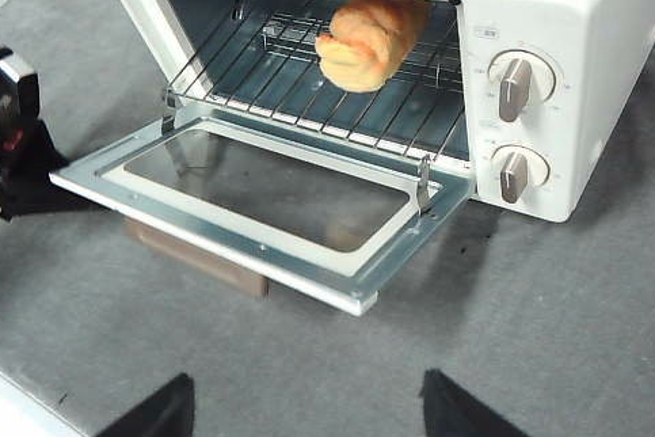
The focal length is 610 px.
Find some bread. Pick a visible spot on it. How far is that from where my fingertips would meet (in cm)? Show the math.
Where the fingertips would meet: at (309, 392), depth: about 12.3 cm
Bread: at (369, 38), depth: about 41.2 cm
Ahead = object depth - fingertip depth = 41.2 - 12.3 = 28.9 cm
Right of the fingertips: about 4.2 cm
Down from the fingertips: about -16.9 cm
Distance = sqrt(ahead^2 + right^2 + down^2) = sqrt(28.9^2 + 4.2^2 + (-16.9)^2) = 33.7 cm
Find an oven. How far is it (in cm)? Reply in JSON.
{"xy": [594, 4], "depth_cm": 29.0}
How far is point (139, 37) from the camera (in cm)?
74.0
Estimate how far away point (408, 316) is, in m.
0.45
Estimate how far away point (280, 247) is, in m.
0.39
